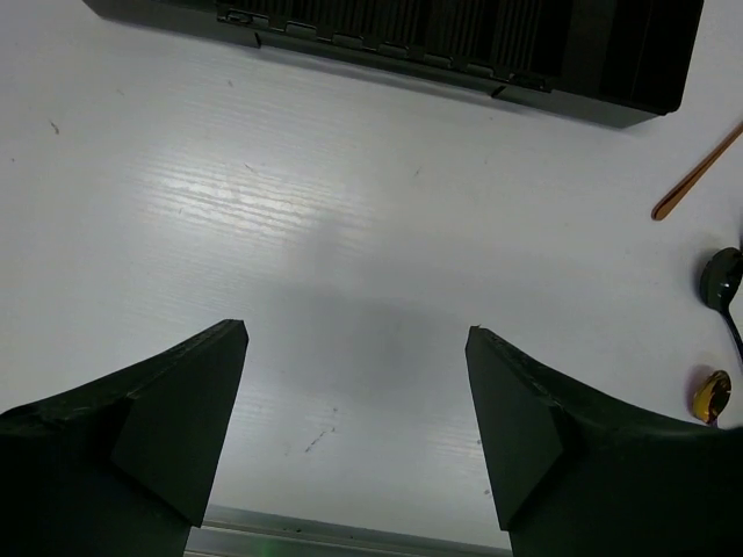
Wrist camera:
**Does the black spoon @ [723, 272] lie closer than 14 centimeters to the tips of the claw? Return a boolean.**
false

